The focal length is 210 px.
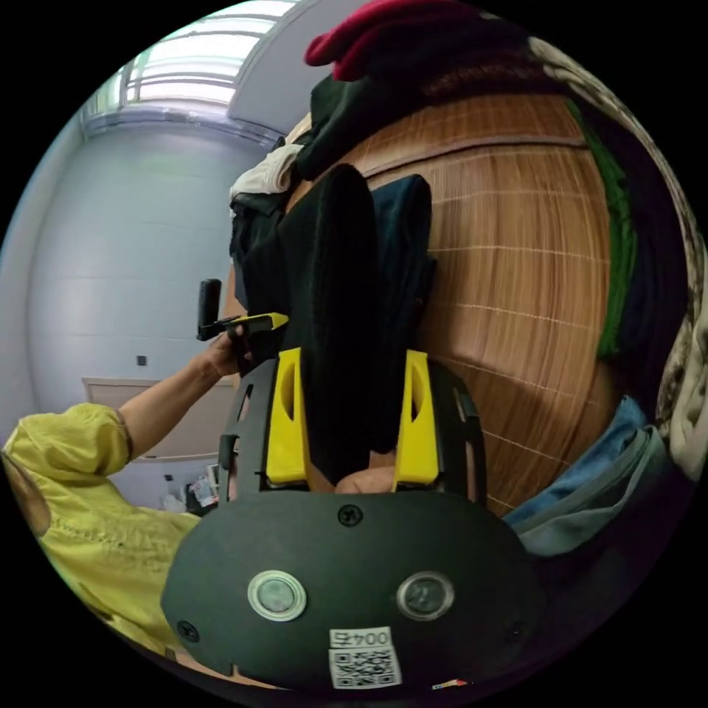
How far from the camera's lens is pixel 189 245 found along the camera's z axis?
1.390 metres

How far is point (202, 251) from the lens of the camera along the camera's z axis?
1494mm

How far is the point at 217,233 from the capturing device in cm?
151.9

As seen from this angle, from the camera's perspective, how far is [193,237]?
54.44 inches

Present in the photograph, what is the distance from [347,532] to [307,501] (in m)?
0.014

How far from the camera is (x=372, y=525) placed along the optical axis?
4.2cm

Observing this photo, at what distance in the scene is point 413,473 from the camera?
0.060 meters

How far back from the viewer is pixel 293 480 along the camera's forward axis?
0.060 meters

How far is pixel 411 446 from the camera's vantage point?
0.068 meters

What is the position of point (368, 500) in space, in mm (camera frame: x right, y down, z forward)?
(3, 38, 48)

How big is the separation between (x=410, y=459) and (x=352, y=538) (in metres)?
0.033

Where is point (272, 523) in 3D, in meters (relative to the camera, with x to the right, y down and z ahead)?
(-0.022, 0.043, 0.042)

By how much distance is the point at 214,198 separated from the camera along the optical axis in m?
1.347

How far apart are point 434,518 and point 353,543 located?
0.022 m

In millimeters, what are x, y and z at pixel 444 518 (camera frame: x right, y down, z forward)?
(24, 42, 42)
